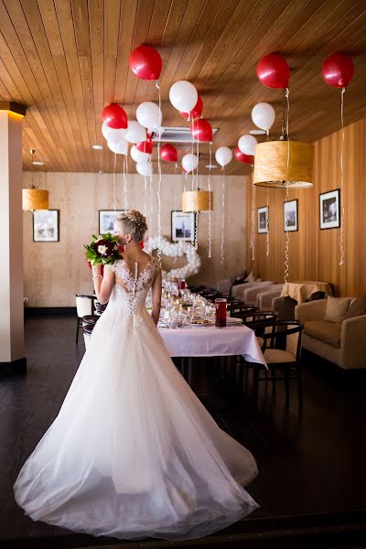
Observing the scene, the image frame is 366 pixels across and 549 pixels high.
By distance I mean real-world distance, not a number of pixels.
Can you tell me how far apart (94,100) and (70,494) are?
16.0 ft

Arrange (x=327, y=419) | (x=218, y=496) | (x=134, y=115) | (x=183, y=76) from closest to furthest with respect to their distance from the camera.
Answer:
(x=218, y=496), (x=327, y=419), (x=183, y=76), (x=134, y=115)

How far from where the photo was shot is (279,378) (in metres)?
4.82

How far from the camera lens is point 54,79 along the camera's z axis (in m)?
5.59

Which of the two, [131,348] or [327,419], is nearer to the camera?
[131,348]

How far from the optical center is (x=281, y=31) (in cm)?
433

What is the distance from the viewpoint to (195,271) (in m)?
12.3

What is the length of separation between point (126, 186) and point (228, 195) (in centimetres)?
261

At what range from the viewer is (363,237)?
7.34 m

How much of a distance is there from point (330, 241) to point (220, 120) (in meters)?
2.75

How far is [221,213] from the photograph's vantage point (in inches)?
515

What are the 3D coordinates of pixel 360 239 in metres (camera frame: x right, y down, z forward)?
(2.62, -0.52, 7.43)

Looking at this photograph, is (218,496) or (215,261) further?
(215,261)

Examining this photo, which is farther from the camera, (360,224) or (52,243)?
(52,243)

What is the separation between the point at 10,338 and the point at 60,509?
3.87 metres

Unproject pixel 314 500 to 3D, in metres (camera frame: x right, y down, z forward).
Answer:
(0.80, 1.37, 3.06)

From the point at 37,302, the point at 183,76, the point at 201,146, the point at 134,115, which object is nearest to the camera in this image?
the point at 183,76

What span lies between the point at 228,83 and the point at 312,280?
14.8ft

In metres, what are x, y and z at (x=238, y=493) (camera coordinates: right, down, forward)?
(0.33, 1.30, 2.99)

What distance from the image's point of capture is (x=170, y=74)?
5418 mm

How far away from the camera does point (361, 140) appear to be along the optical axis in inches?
290

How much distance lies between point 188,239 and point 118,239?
9469 millimetres

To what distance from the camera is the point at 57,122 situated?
7.46 m
